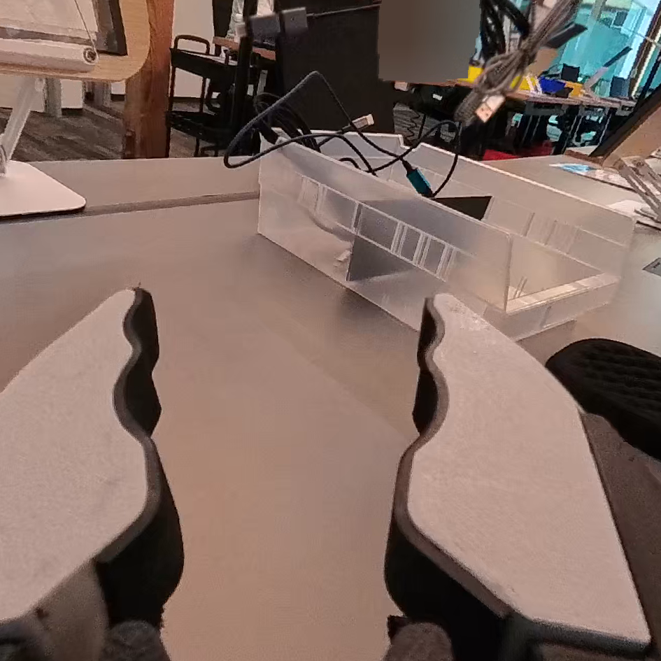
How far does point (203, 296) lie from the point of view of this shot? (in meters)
0.430 meters, roughly.
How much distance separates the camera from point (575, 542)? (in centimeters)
It's 7.2 centimeters away.
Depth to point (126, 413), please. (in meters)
I'd say 0.088 meters.
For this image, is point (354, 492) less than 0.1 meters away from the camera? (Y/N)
N
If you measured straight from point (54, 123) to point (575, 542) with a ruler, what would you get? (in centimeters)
Roughly 448.1 centimeters.
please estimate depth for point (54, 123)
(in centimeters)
About 381.8 centimeters.
